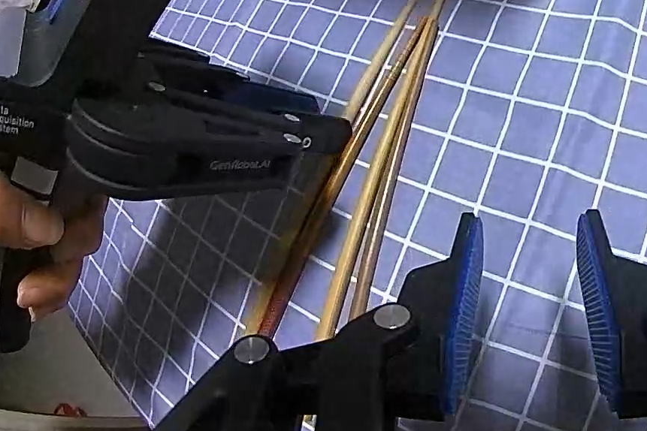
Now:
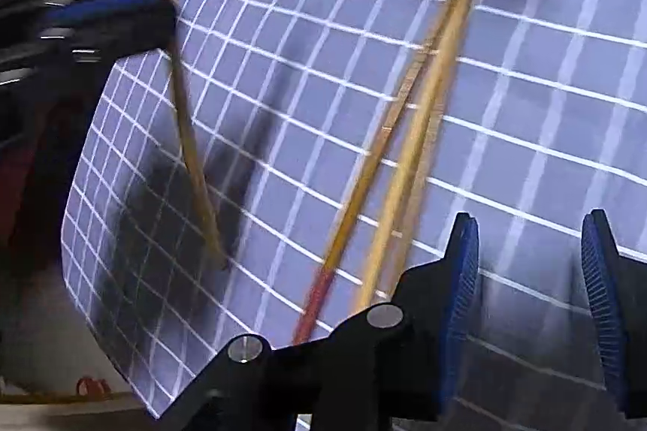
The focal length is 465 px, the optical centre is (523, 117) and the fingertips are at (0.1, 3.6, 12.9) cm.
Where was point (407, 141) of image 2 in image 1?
[378, 145]
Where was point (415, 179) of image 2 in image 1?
[384, 177]
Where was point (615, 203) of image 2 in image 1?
[560, 196]
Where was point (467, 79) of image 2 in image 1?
[433, 93]
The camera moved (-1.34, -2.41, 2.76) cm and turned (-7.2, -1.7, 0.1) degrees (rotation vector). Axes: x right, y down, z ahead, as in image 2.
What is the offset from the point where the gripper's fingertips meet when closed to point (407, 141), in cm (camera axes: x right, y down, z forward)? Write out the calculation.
Match in image 1: (378, 145)
Lens distortion: small
Corrected for the turn = (378, 145) rotated by (7.2, 1.7, -0.1) degrees = (393, 87)
Disparity in y = 87 − 141 = -54 px
Pixels from centre = 87 − 117 = -30 px
Depth = (focal length × move down − pixels from centre × move ahead) ÷ disparity = (465 × (-2.41) − (-30) × 2.76) ÷ (-54) = (-1120.65 − (-82.8)) ÷ (-54) = -1037.85 ÷ (-54) = 19.2 cm
Right of the camera = (x − centre x) × depth ÷ focal length = (407 − 523) × 19.2 ÷ 465 = -4.8 cm
Down from the camera = (y − centre y) × depth ÷ focal length = (141 − 117) × 19.2 ÷ 465 = 1.0 cm
Offset = (right, down, depth) − fingertips = (-4.8, 1.0, 19.2) − (0.1, 3.6, 12.9) = (-4.9, -2.6, 6.3) cm
Between the fingers? no
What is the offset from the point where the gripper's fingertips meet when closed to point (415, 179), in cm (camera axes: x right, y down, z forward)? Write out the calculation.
Match in image 1: (384, 177)
Lens distortion: small
Corrected for the turn = (384, 177) rotated by (7.2, 1.7, -0.1) degrees = (400, 118)
Disparity in y = 118 − 179 = -61 px
Pixels from centre = 118 − 117 = 1 px
Depth = (focal length × move down − pixels from centre × move ahead) ÷ disparity = (465 × (-2.41) − 1 × 2.76) ÷ (-61) = (-1120.65 − 2.76) ÷ (-61) = -1123.41 ÷ (-61) = 18.4 cm
Right of the camera = (x − centre x) × depth ÷ focal length = (415 − 523) × 18.4 ÷ 465 = -4.3 cm
Down from the camera = (y − centre y) × depth ÷ focal length = (179 − 117) × 18.4 ÷ 465 = 2.5 cm
Offset = (right, down, depth) − fingertips = (-4.3, 2.5, 18.4) − (0.1, 3.6, 12.9) = (-4.4, -1.1, 5.5) cm
Between the fingers? no
